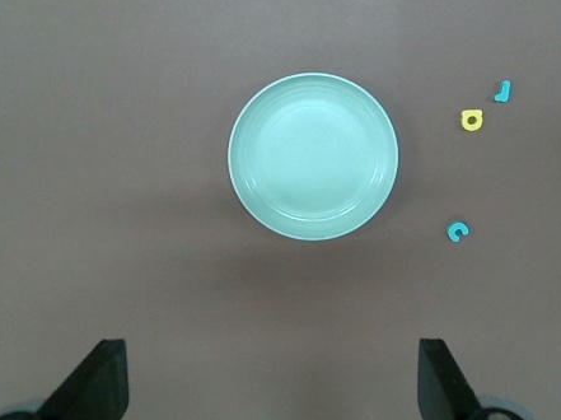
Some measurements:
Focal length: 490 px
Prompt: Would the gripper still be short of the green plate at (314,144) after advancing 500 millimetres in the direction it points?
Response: No

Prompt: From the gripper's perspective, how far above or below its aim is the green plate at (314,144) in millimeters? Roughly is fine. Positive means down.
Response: -47

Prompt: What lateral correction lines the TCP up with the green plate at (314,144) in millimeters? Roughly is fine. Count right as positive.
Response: 21

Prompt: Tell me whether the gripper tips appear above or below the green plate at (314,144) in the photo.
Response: Below

